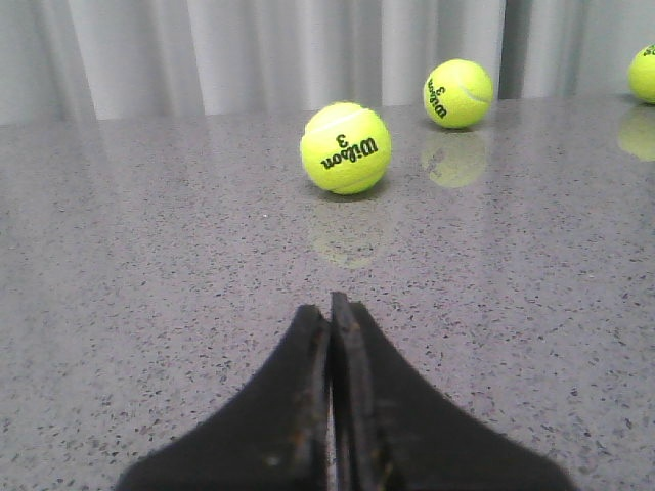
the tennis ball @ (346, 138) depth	332 millimetres.
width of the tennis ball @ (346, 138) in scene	61 millimetres.
